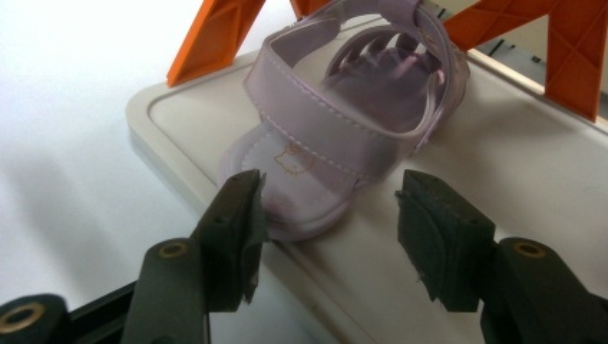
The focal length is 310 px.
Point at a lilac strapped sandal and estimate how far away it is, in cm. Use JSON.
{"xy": [344, 135], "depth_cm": 9.0}
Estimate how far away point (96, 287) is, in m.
0.11
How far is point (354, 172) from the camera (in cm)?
9.7
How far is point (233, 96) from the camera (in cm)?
17.1
